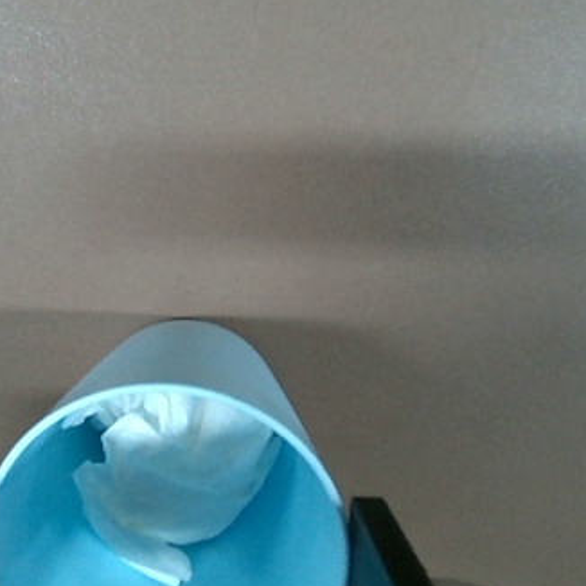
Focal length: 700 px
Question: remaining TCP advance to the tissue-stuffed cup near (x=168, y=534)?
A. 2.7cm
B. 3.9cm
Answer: A.

